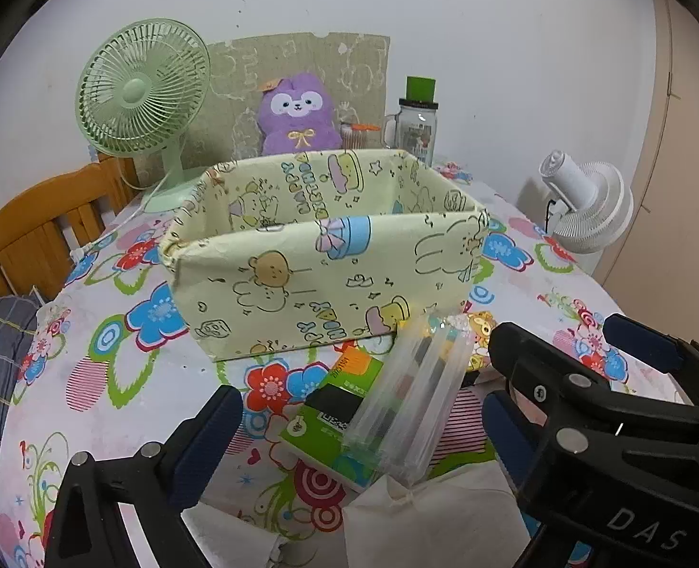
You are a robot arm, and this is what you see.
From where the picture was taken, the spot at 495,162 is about 67cm away.
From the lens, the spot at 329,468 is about 12cm away.
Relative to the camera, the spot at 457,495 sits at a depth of 10cm.
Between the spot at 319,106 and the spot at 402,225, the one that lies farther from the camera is the spot at 319,106.
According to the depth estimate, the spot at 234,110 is 49cm from the camera.
